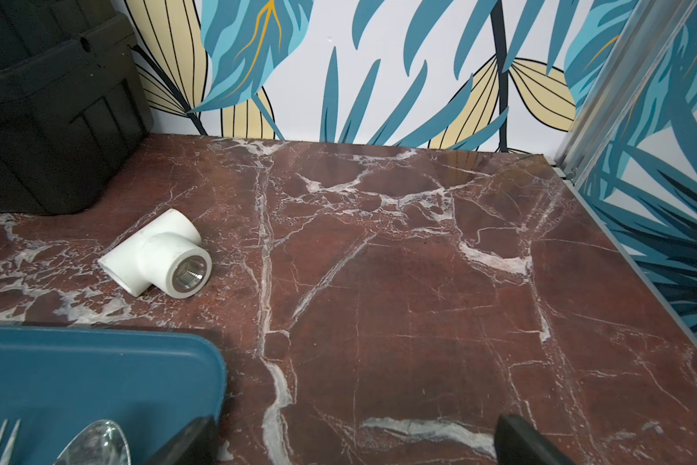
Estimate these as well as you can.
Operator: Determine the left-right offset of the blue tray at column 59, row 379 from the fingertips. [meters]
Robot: 0.178 m left
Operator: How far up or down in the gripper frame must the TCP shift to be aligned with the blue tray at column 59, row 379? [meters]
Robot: 0.051 m down
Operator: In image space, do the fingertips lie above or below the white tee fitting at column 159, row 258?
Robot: below
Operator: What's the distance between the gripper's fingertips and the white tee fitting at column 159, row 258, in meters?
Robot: 0.180 m
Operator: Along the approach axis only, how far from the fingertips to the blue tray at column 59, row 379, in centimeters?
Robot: 6.6 cm
